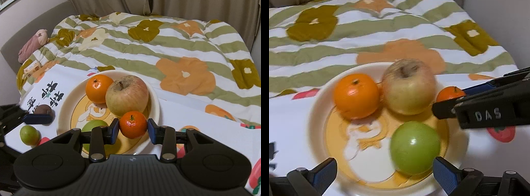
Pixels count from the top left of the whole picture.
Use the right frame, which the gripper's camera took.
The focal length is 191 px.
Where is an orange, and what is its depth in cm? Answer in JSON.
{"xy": [356, 95], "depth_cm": 22.4}
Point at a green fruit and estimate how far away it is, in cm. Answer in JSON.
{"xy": [415, 148], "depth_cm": 18.0}
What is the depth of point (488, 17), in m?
0.898
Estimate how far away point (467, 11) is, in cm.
108.7
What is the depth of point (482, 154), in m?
0.229
